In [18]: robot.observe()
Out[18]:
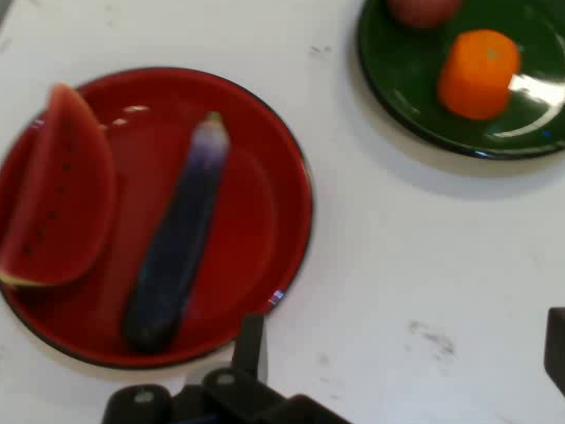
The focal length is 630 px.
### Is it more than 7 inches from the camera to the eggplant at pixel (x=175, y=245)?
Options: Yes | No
Yes

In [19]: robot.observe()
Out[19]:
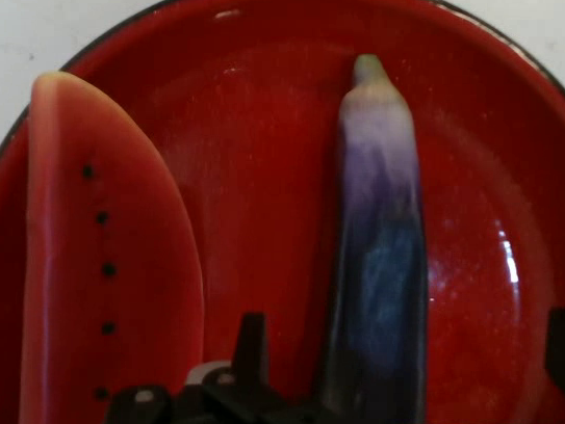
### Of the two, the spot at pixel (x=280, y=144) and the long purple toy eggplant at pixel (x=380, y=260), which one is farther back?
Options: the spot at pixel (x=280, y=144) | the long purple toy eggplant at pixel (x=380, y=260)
the spot at pixel (x=280, y=144)

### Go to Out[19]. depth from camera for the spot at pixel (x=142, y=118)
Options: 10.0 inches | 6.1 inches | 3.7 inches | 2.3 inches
10.0 inches

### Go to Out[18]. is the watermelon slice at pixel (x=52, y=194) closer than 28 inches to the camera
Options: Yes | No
Yes

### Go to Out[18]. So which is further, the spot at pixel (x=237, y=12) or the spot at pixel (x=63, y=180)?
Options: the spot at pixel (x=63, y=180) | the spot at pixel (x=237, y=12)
the spot at pixel (x=237, y=12)

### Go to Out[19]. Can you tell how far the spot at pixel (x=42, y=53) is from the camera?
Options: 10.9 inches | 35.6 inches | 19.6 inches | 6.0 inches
10.9 inches

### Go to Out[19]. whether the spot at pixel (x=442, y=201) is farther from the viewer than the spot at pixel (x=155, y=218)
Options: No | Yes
Yes

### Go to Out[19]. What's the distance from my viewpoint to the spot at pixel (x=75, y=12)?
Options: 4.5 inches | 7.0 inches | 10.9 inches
10.9 inches

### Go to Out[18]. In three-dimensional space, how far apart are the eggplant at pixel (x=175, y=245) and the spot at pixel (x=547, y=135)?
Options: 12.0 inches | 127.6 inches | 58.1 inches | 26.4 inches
12.0 inches

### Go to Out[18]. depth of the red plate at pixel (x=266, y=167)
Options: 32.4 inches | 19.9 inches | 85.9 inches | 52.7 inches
19.9 inches

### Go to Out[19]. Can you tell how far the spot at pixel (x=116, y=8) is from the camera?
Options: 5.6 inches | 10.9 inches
10.9 inches

